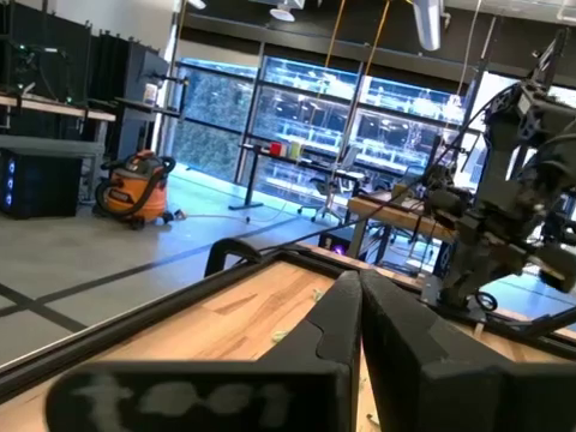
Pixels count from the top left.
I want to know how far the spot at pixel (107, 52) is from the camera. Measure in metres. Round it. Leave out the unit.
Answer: 3.8
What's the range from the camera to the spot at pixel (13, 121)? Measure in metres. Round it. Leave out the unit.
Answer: 3.2
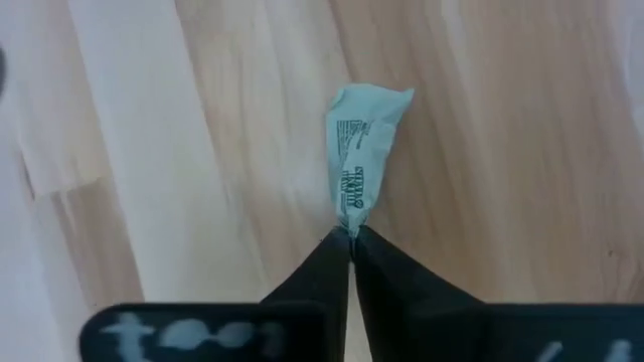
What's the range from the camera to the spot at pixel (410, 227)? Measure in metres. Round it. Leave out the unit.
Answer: 0.1
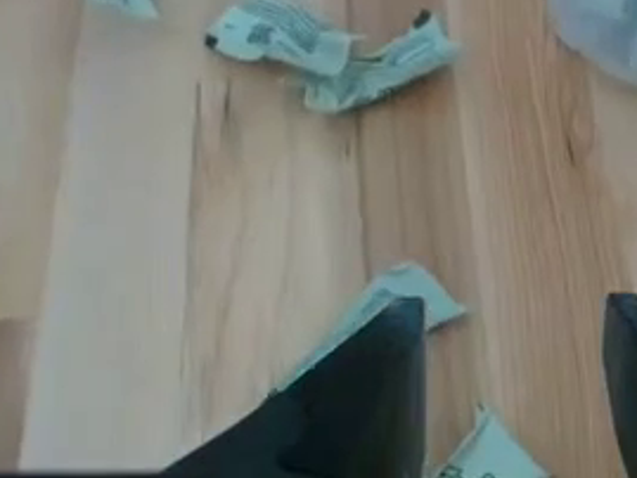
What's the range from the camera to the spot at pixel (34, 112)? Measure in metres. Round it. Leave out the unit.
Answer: 0.3
